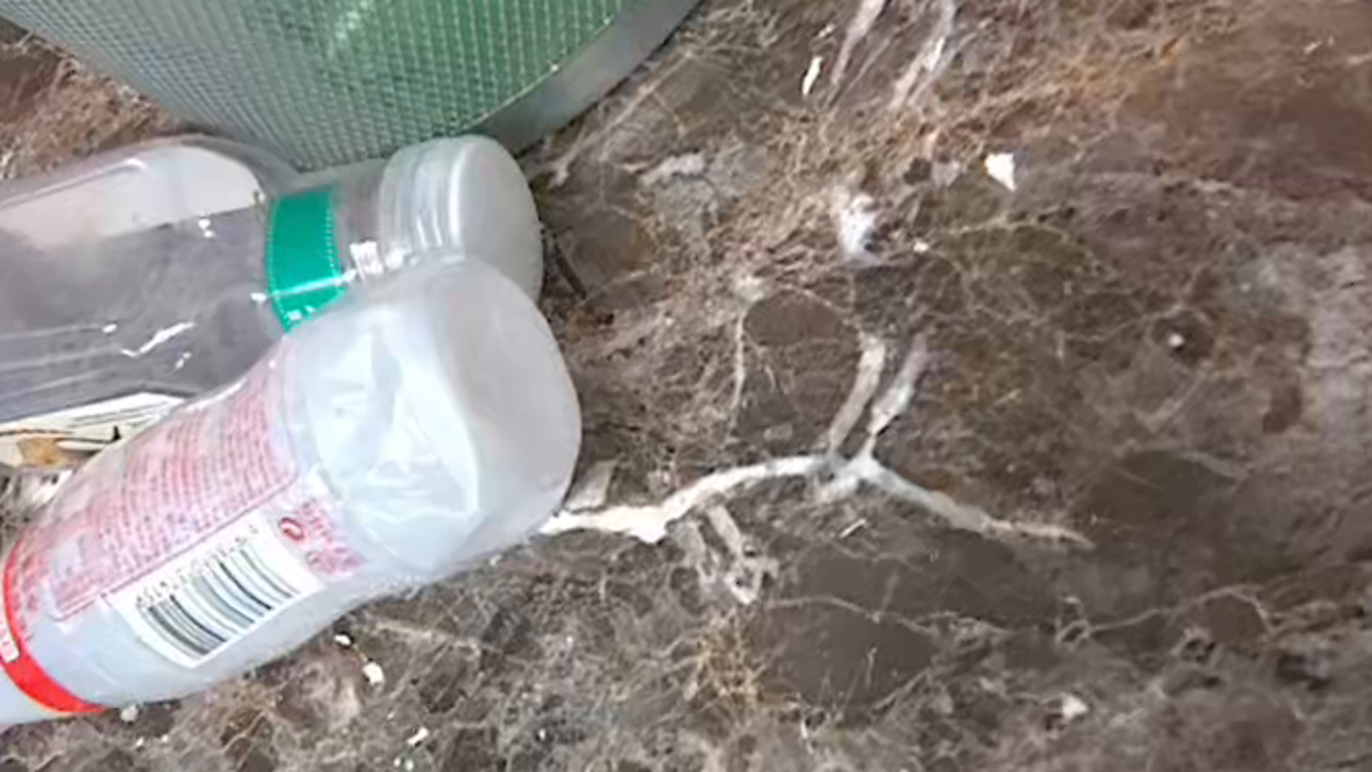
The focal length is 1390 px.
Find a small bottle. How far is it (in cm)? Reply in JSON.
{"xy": [343, 477], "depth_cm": 25.0}
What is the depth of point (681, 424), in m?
0.287
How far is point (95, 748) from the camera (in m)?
0.352
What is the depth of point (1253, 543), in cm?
22.6
